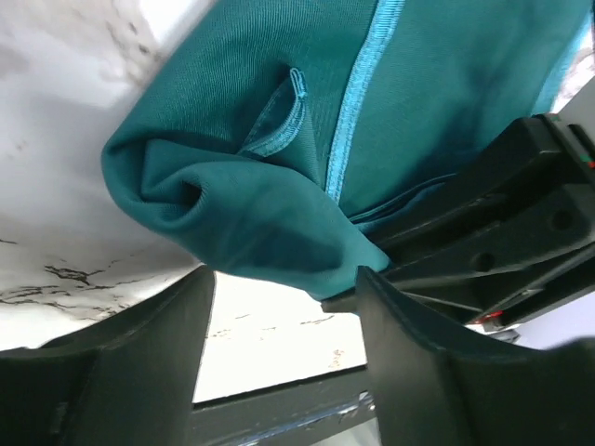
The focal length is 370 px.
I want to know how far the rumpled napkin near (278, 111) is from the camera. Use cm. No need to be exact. 12 centimeters
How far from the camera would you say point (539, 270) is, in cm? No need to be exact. 15 centimeters
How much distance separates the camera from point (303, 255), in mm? 148 millimeters
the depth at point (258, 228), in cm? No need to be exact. 13 centimeters
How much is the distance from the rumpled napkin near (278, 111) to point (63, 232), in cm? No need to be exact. 8 centimeters
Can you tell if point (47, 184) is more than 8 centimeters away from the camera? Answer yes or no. Yes
